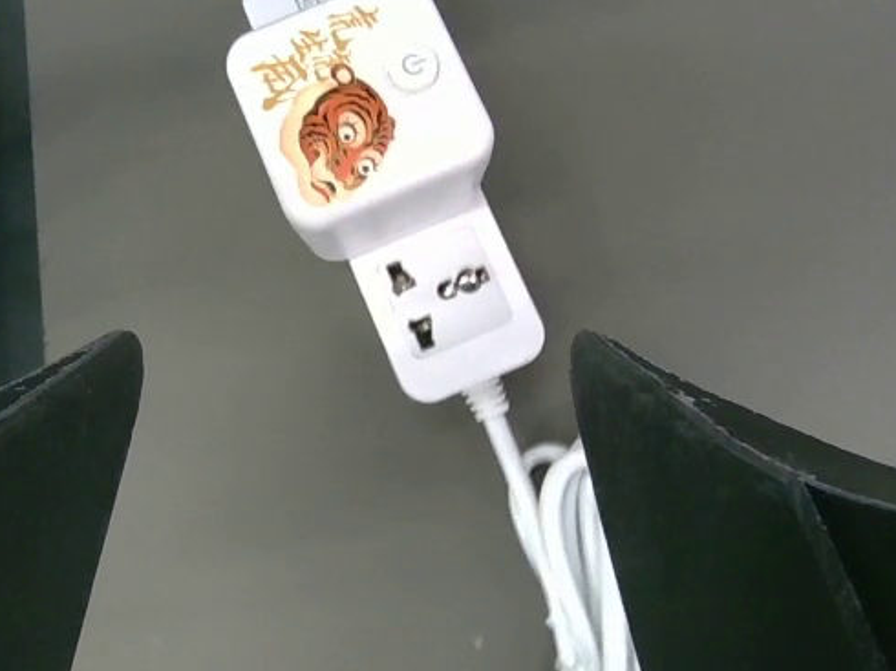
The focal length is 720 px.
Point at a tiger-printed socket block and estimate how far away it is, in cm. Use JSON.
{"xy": [366, 117], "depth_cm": 18.0}
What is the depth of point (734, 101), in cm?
26.4
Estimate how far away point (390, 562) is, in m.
0.246
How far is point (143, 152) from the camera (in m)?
0.276
